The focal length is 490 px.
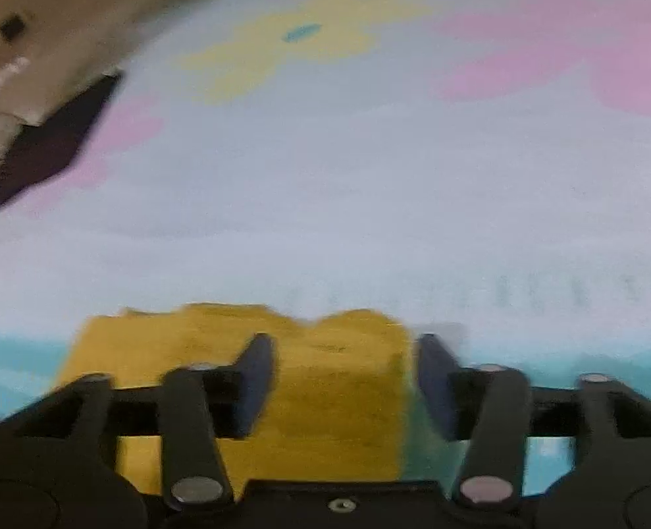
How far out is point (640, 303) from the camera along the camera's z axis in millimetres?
192

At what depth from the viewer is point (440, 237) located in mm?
266

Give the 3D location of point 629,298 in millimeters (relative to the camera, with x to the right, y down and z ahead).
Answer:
(139, 17, 196)

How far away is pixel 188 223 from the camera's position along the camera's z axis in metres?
0.37

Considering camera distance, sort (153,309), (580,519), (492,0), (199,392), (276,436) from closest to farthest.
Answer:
(580,519), (199,392), (276,436), (153,309), (492,0)

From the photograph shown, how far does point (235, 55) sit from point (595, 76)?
42.3 cm

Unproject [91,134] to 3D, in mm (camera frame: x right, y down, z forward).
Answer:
(-315, -171, 596)

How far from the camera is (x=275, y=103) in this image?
1.457ft

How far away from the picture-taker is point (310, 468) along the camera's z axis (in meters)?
0.19

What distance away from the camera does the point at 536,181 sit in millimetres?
264

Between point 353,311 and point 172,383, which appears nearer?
point 172,383

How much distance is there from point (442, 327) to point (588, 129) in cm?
16.5

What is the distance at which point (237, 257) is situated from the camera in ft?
1.04

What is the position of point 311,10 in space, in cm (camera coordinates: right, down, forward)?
(-2.1, -32.2, 57.2)

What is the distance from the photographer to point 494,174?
0.916ft

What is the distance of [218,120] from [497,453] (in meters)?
0.45

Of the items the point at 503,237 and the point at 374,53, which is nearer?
the point at 503,237

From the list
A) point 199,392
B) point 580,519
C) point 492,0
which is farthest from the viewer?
point 492,0

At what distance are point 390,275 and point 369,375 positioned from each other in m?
0.06

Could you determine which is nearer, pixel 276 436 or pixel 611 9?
pixel 276 436

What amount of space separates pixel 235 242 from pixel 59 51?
2.508 feet

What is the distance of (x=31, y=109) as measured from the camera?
0.73m

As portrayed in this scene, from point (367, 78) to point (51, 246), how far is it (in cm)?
34.5
